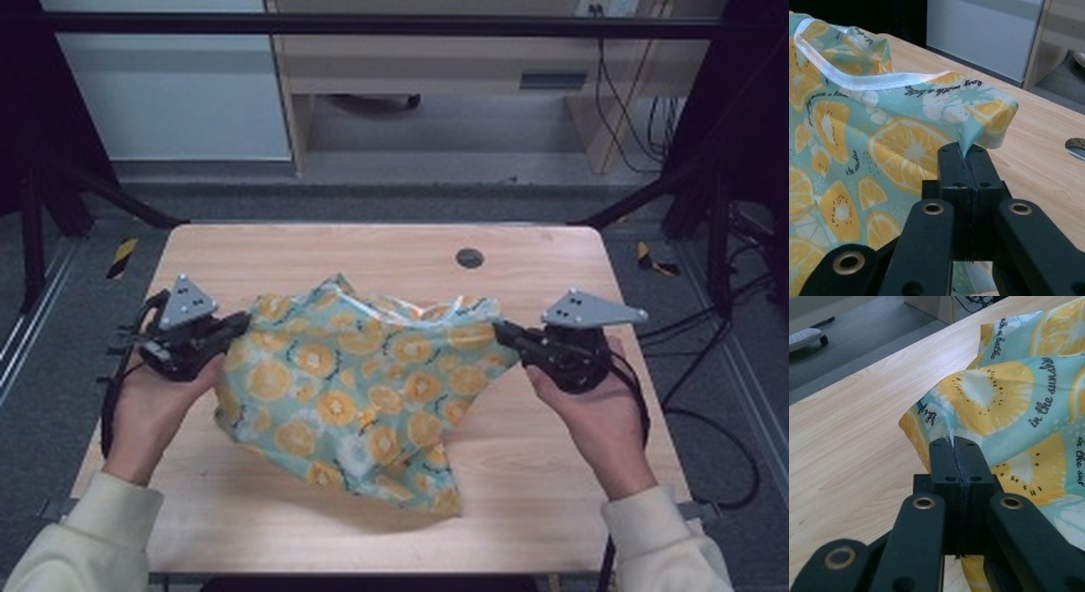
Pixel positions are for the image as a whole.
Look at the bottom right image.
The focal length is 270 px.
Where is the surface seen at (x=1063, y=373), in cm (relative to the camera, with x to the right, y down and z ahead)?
(7.2, -4.0, 15.6)

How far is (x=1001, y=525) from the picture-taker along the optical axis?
0.065 metres

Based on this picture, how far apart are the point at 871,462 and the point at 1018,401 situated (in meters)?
0.219

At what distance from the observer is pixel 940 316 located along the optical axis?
67.11 inches

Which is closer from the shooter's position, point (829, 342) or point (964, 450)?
point (964, 450)

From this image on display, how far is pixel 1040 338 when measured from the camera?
6.89 inches

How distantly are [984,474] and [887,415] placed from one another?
30.7 cm

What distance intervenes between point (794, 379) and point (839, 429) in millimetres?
1353

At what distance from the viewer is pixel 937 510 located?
0.224ft

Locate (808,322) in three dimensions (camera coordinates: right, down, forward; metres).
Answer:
(-0.596, -0.561, 1.209)

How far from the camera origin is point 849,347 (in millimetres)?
1640

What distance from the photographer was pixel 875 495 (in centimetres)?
29.3

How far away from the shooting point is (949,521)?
8.2cm

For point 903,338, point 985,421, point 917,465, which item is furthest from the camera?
point 903,338

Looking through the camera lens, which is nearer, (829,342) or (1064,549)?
(1064,549)

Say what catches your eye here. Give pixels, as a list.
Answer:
- fabric [1070, 413]

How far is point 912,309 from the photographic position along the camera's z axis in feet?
6.139

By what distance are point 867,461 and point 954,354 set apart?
9.42 inches
